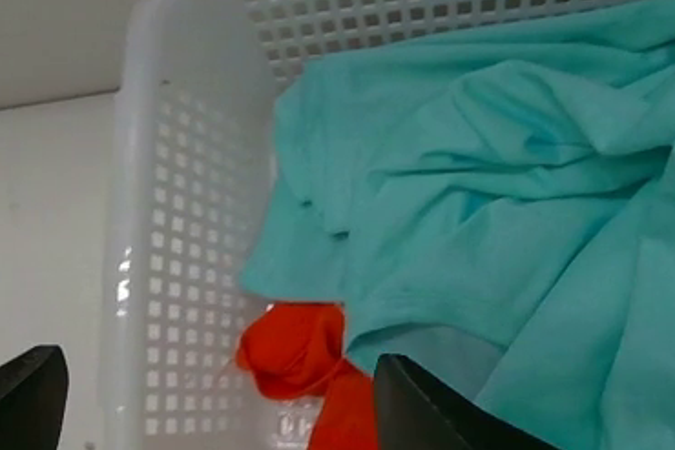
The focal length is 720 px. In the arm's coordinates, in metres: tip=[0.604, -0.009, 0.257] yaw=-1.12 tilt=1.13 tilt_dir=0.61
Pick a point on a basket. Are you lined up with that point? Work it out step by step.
Basket: pixel (157, 303)
Spot straight below the gripper: (366, 416)
Offset right in the image ≈ -0.085 m
Offset up in the image ≈ 0.049 m
Image right, in the arm's axes = (cos(yaw), sin(yaw)) = (cos(-1.12), sin(-1.12)) = (0.436, -0.900)
Image up, in the arm's axes = (-sin(yaw), cos(yaw)) = (0.900, 0.436)
Move = offset right × image right + offset up × image up = -0.085 × (0.436, -0.900) + 0.049 × (0.900, 0.436) = (0.007, 0.098) m
Goal = tip + move = (0.604, -0.009) + (0.007, 0.098) = (0.611, 0.089) m
Distance to move = √(0.007² + 0.098²) = 0.098 m
Lined up (within 0.02 m)? 0.098 ≥ 0.02, so no
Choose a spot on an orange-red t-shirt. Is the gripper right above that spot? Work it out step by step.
Orange-red t-shirt: pixel (305, 374)
Spot straight below the gripper: (366, 416)
Offset right in the image ≈ -0.029 m
Offset up in the image ≈ 0.021 m
Image right, in the arm's axes = (cos(yaw), sin(yaw)) = (cos(-1.12), sin(-1.12)) = (0.436, -0.900)
Image up, in the arm's axes = (-sin(yaw), cos(yaw)) = (0.900, 0.436)
Move = offset right × image right + offset up × image up = -0.029 × (0.436, -0.900) + 0.021 × (0.900, 0.436) = (0.006, 0.035) m
Goal = tip + move = (0.604, -0.009) + (0.006, 0.035) = (0.610, 0.026) m
Distance to move = √(0.006² + 0.035²) = 0.036 m
Lined up (within 0.02 m)? 0.036 ≥ 0.02, so no
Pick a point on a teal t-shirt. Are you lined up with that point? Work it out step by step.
Teal t-shirt: pixel (539, 228)
Spot straight below the gripper: (366, 416)
Offset right in the image ≈ 0.081 m
Offset up in the image ≈ 0.082 m
Image right, in the arm's axes = (cos(yaw), sin(yaw)) = (cos(-1.12), sin(-1.12)) = (0.436, -0.900)
Image up, in the arm's axes = (-sin(yaw), cos(yaw)) = (0.900, 0.436)
Move = offset right × image right + offset up × image up = 0.081 × (0.436, -0.900) + 0.082 × (0.900, 0.436) = (0.109, -0.037) m
Goal = tip + move = (0.604, -0.009) + (0.109, -0.037) = (0.713, -0.046) m
Distance to move = √(0.109² + (-0.037)²) = 0.115 m
Lined up (within 0.02 m)? 0.115 ≥ 0.02, so no
